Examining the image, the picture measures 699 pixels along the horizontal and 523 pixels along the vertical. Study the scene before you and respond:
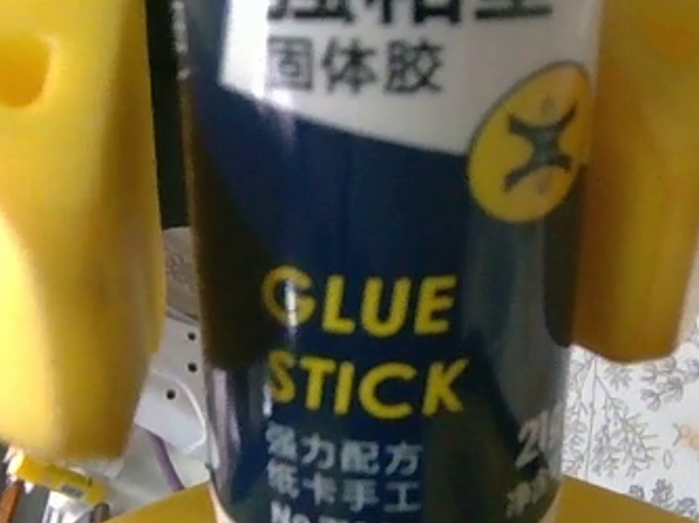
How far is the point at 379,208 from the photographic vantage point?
0.141ft

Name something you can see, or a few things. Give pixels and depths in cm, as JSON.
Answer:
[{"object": "glue stick", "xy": [390, 206], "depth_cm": 4.3}]

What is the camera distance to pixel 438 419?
0.158 feet

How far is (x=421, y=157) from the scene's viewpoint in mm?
42

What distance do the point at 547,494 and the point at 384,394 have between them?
0.057ft

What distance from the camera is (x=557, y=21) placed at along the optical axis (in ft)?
0.141

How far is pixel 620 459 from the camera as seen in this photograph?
44.4 cm

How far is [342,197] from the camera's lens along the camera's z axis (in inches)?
1.69

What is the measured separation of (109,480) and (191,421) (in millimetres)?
468

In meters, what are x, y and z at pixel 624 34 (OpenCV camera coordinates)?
(0.018, -0.015, 0.051)

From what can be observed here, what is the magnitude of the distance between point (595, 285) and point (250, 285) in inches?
0.83

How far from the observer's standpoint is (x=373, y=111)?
4.1 cm

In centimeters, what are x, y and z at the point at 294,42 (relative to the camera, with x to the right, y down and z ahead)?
(-0.3, -1.1, 4.0)

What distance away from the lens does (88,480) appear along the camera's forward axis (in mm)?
877
